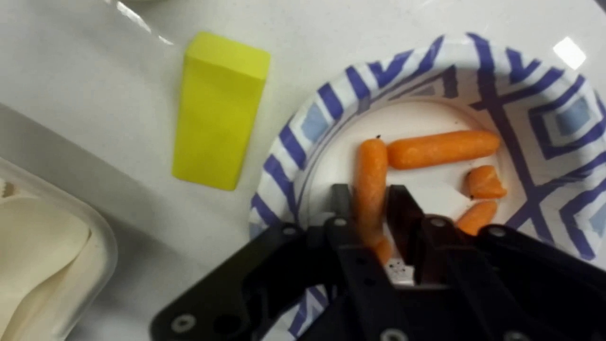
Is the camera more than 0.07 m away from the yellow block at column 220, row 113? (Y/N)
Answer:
Y.
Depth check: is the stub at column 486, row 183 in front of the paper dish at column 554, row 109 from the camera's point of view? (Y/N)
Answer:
N.
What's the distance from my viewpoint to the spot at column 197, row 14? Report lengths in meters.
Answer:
0.143 m.
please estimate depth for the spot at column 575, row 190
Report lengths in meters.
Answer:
0.142 m.
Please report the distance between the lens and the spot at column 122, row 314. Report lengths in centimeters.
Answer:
18.0 cm.
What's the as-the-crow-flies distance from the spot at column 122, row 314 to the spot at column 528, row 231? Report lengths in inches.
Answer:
8.0 in.
